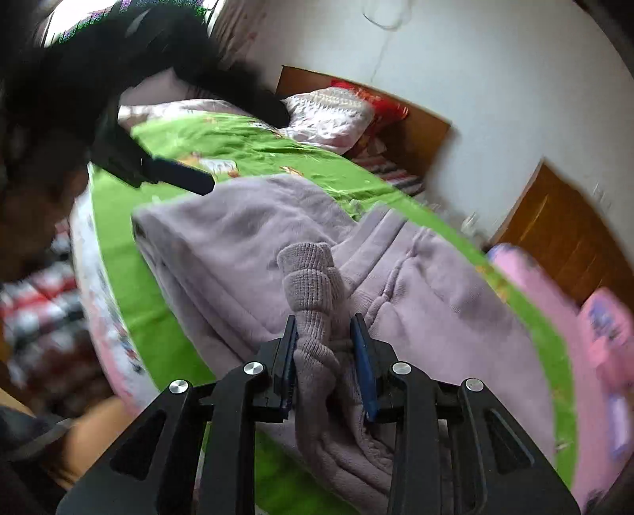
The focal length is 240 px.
Distance, the point at column 153, row 200 to the point at column 189, row 257?
A: 14 centimetres
B: 1 centimetre
C: 7 centimetres
D: 3 centimetres

A

Compute the norm of the vector from the point at column 200, row 164 to the point at column 193, row 305.
A: 27 centimetres
B: 13 centimetres

A

Give the depth of the point at column 193, row 305 relative to the camera.
A: 16 centimetres
B: 9 centimetres

A

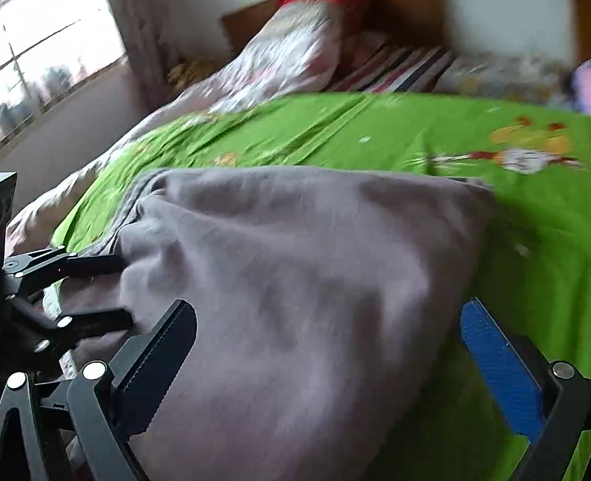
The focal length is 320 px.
Distance, the point at column 178, row 73 to the point at column 586, row 121?
A: 130 centimetres
B: 75 centimetres
C: 44 centimetres
D: 224 centimetres

D

Compute the norm of the vector from the point at column 476, row 77 to the point at column 482, row 173.
A: 99 centimetres
B: 48 centimetres

A

Give the depth of the point at column 178, row 73 relative to the camera.
A: 190 centimetres
B: 72 centimetres
C: 117 centimetres

A

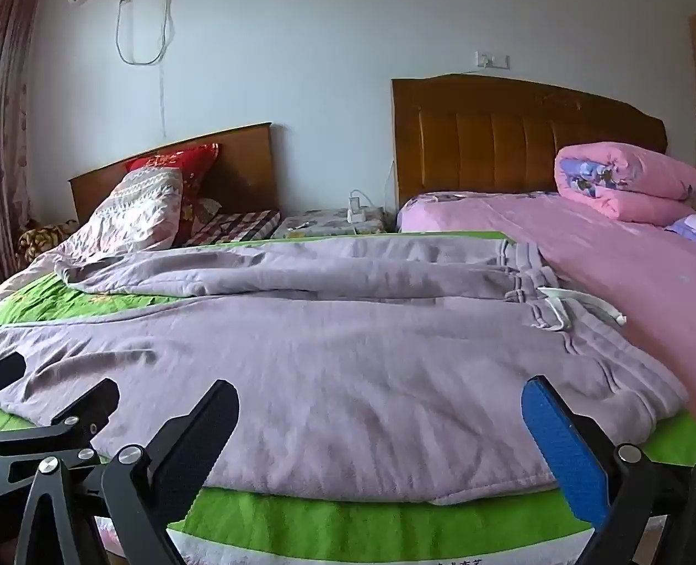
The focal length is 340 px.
Distance, the point at column 424, row 557 to the point at column 217, row 182?
A: 391 centimetres
B: 190 centimetres
C: 804 centimetres
D: 92 centimetres

B

Compute the norm of the vector from the point at column 669, row 212 to the point at column 224, row 141.
A: 600 centimetres
B: 993 centimetres
C: 219 centimetres
D: 362 centimetres

C

Give the depth of the point at column 381, row 337 relative to the camera.
A: 45 centimetres
B: 32 centimetres

B

